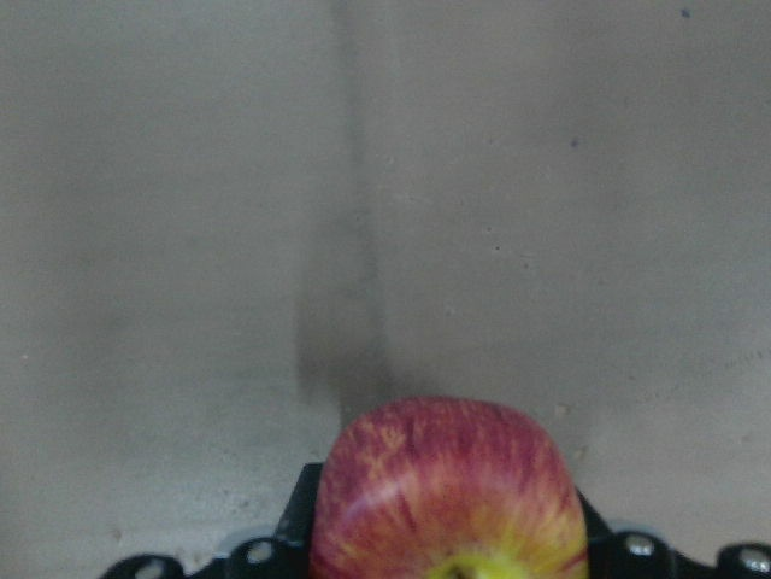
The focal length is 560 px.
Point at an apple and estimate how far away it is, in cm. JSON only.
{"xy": [440, 487], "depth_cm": 10.7}
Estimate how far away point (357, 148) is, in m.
0.16
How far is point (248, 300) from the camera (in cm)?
16.1
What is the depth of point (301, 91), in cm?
15.8
